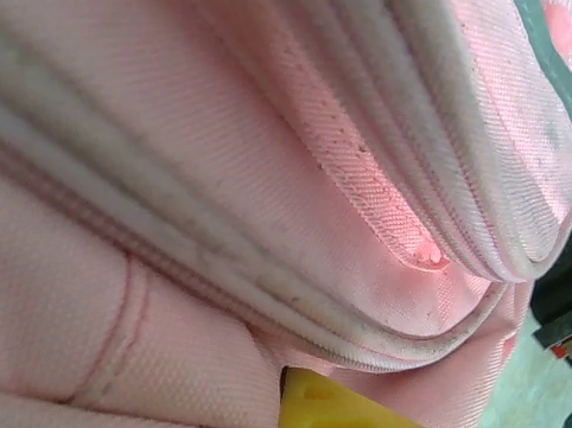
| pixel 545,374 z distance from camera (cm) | 57.0 |
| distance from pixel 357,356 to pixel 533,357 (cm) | 53.1 |
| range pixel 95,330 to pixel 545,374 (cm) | 64.3 |
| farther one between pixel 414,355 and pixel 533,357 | pixel 533,357 |
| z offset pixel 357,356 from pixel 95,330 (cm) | 3.5 |
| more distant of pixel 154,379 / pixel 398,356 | pixel 398,356 |
